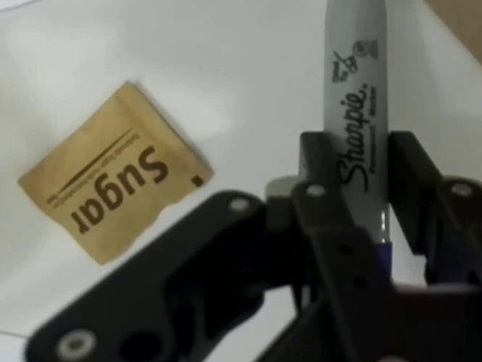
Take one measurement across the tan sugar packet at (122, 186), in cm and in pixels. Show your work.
Physical size ≈ 4.5 cm
Edges: (74, 132), (153, 221)
Apparent size = √((153 − 74)² + (221 − 132)²) = 119 px
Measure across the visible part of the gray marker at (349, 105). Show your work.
Physical size ≈ 1.9 cm
Edges: (324, 105), (387, 105)
Apparent size = 387 − 324 = 63 px
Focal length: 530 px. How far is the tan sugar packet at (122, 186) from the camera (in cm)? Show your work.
Distance from the camera = focal length × physical size / apparent size = 530 × 4.5 / 119 = 20.0 cm
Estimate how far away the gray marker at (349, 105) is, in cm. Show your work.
Distance from the camera = focal length × physical size / apparent size = 530 × 1.9 / 63 = 16.0 cm
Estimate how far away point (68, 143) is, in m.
0.20
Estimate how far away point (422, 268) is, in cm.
21.2
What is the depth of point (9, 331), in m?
0.23
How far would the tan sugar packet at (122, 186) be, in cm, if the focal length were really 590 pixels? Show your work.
Distance from the camera = focal length × physical size / apparent size = 590 × 4.5 / 119 = 22.3 cm
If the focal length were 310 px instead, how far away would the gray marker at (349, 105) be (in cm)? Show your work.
Distance from the camera = focal length × physical size / apparent size = 310 × 1.9 / 63 = 9.3 cm
